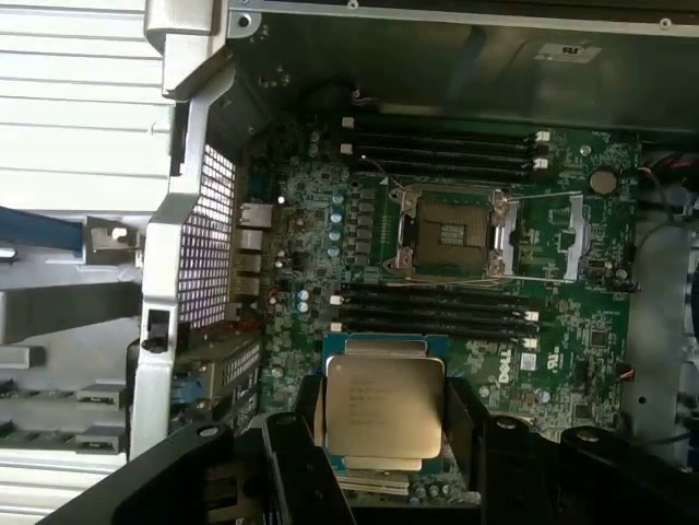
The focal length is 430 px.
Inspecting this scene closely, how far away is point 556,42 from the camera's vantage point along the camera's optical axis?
217 millimetres

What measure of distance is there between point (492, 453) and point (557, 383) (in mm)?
290

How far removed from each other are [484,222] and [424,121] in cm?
9.3

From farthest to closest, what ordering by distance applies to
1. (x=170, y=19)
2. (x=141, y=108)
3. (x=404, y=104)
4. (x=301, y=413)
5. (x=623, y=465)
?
(x=141, y=108)
(x=404, y=104)
(x=170, y=19)
(x=301, y=413)
(x=623, y=465)

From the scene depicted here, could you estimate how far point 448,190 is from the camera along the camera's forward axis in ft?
1.118

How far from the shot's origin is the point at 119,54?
1.219ft

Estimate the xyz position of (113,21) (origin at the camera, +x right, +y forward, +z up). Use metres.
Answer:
(-0.206, 0.372, 0.215)

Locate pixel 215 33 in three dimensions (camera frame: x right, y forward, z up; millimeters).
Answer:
(-62, 199, 110)

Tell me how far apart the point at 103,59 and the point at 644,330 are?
515mm

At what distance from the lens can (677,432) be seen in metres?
0.347

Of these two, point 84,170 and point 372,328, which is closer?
point 372,328

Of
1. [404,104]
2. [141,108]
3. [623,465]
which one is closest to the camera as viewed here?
[623,465]

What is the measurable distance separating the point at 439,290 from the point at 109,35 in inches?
14.12

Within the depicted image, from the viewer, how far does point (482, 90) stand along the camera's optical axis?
0.290m

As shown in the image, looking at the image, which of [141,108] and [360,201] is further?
[141,108]

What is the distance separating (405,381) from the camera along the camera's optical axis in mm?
137

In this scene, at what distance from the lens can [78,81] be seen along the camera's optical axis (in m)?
0.374

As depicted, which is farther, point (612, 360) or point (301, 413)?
point (612, 360)

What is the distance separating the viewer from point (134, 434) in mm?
198

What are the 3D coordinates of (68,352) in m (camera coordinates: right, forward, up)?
(-0.242, 0.367, -0.073)

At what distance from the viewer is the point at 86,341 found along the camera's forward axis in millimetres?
366

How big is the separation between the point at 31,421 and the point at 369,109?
1.277 ft
